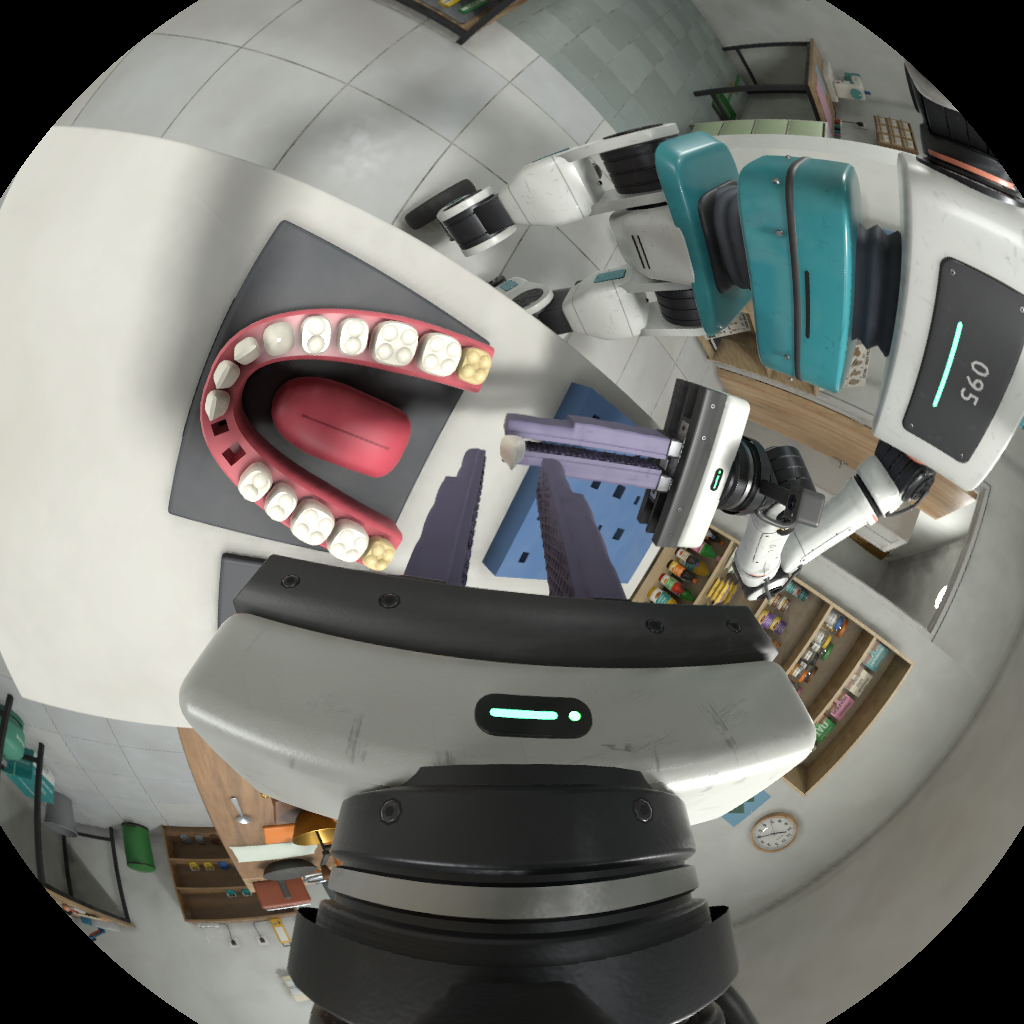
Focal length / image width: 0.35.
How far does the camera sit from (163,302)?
13.9 cm

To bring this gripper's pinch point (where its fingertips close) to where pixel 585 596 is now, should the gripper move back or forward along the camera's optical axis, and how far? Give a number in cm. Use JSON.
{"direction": "back", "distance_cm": 10.8}

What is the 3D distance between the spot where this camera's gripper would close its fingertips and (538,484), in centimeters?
1.7

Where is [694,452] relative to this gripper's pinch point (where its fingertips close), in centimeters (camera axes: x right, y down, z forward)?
(13.2, -2.0, 2.9)

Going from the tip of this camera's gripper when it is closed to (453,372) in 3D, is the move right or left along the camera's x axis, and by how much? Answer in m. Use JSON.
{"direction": "left", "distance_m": 0.046}

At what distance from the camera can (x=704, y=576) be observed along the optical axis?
1.873 meters

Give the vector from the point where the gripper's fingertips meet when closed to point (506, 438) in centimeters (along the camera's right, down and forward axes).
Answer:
(-0.3, -2.3, 1.3)

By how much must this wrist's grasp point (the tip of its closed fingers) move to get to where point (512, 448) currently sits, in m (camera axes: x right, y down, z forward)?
(0.001, -0.014, 0.001)

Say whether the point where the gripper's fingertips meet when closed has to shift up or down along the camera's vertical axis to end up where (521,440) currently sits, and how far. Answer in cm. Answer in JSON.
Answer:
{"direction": "up", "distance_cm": 2.2}

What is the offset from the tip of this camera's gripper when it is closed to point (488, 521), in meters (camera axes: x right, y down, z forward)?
(-0.028, 0.034, 0.223)

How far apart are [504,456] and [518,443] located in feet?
0.042

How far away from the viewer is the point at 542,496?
0.595ft

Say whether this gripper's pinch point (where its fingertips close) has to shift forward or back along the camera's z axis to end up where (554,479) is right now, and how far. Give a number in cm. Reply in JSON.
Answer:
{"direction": "back", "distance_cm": 3.2}

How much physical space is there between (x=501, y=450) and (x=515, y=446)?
1.7 centimetres

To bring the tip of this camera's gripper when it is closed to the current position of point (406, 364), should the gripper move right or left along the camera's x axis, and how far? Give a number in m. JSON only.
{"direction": "left", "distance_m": 0.073}

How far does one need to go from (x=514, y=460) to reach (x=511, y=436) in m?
0.021

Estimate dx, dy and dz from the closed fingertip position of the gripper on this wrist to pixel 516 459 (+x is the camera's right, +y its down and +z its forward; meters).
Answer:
(0.003, -0.009, 0.006)

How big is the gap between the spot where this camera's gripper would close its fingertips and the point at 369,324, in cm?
14.4

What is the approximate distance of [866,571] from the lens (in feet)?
13.262

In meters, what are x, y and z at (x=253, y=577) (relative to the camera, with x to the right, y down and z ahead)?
(-0.059, 0.015, 0.067)
